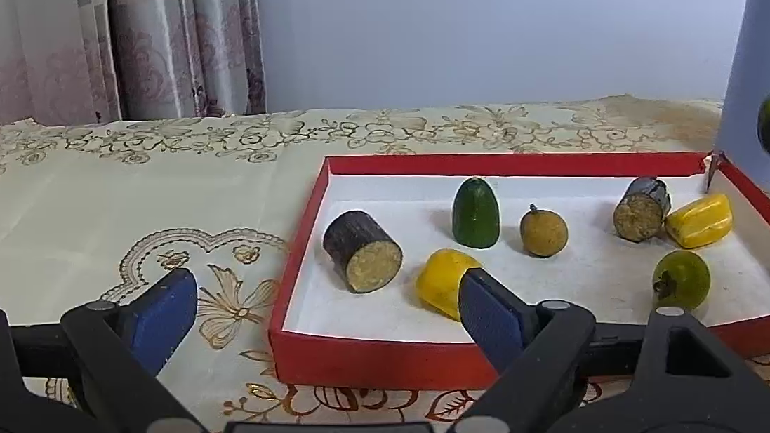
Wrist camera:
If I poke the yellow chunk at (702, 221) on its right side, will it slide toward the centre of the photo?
Yes.
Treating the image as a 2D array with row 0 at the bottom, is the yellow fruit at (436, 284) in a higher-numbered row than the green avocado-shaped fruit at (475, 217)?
No.
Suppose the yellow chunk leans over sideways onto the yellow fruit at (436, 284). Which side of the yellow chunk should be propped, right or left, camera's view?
Left.
